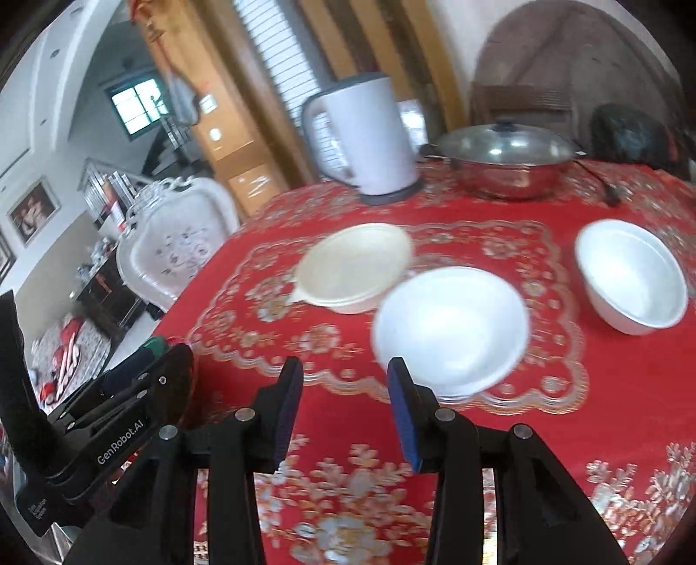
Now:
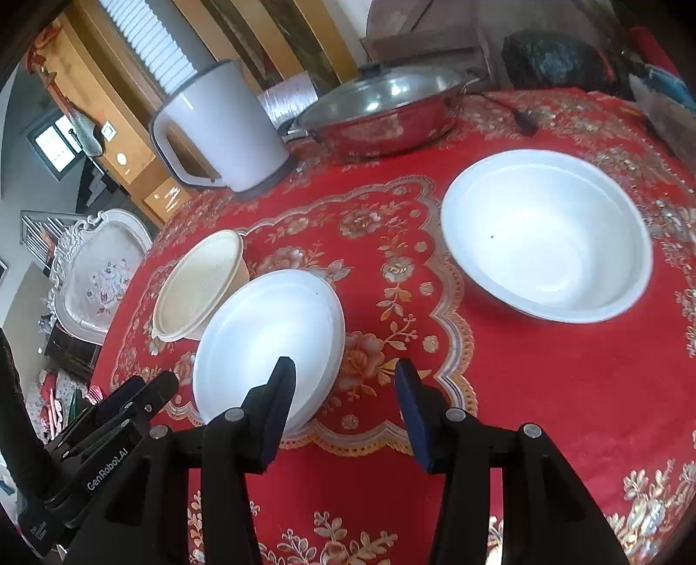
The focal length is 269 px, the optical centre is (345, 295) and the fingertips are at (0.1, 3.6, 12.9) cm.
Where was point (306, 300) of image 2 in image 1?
[498, 296]
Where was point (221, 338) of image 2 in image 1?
[403, 312]
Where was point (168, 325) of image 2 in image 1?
[318, 293]
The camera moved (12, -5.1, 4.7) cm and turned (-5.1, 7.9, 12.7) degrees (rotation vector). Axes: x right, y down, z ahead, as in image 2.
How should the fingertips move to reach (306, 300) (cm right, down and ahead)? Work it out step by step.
In image 1: (498, 296)
Lens distortion: too large to triangulate
Depth by eye ≈ 19.3 cm
Right of the camera = (x - centre x) · depth / focal length = (306 - 345) · 19.3 / 269 = -2.8 cm
Down from the camera = (y - centre y) · depth / focal length = (300 - 295) · 19.3 / 269 = 0.4 cm
From the fingertips = (right, down, depth) - fingertips = (-2.8, 0.4, 19.3) - (0.1, 3.6, 12.9) = (-2.9, -3.2, 6.4) cm
If I closed now, would that point be between the fingertips? no
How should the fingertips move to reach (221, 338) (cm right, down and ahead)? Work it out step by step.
In image 1: (403, 312)
Lens distortion: too large to triangulate
Depth by eye ≈ 20.6 cm
Right of the camera ≈ -10.4 cm
Down from the camera ≈ 3.6 cm
From the fingertips = (right, down, depth) - fingertips = (-10.4, 3.6, 20.6) - (0.1, 3.6, 12.9) = (-10.5, 0.0, 7.7) cm
If I closed now, would that point be between the fingertips? no
